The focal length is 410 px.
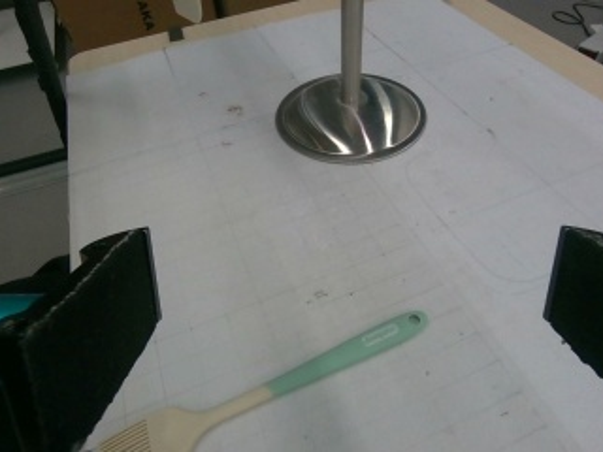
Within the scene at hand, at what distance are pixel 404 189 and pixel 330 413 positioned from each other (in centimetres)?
18.6

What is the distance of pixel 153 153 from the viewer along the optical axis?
0.391m

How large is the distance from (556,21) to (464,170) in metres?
1.993

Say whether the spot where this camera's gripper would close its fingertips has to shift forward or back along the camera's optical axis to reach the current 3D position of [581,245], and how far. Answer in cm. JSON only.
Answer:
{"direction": "back", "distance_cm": 3.3}

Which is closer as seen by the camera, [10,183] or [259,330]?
[259,330]

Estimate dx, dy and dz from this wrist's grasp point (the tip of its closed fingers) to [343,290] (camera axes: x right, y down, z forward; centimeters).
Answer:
(1.9, 3.8, 16.7)

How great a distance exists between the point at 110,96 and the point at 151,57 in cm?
9.0

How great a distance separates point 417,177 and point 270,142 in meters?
0.140

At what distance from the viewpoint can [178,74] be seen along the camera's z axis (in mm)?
485

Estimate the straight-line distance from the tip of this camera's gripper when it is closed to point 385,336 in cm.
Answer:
15.7

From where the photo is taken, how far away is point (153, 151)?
39.3 cm

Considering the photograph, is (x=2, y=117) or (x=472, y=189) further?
(x=2, y=117)

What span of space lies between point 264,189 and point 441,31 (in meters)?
0.339

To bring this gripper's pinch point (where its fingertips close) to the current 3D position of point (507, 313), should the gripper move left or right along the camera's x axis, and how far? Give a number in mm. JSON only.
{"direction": "right", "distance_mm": 122}

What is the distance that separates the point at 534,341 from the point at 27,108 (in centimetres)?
190.3

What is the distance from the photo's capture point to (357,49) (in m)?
0.350

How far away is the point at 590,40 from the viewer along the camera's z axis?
1.398m

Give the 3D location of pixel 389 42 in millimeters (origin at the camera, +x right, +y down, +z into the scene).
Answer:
(107, -225, 498)

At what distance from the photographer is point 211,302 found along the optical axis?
28.1cm

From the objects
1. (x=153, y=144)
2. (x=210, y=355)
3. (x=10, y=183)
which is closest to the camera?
(x=210, y=355)

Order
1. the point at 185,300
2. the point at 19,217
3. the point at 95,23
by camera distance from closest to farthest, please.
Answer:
the point at 185,300 < the point at 19,217 < the point at 95,23

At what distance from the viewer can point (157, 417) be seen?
23.3cm

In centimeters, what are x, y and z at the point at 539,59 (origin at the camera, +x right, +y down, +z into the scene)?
(27.0, -18.9, 45.7)

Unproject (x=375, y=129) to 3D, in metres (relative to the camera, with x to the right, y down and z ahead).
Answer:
(0.069, -0.090, 0.379)

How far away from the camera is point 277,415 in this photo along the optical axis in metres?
0.231

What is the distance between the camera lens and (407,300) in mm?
272

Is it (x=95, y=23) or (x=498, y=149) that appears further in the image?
(x=95, y=23)
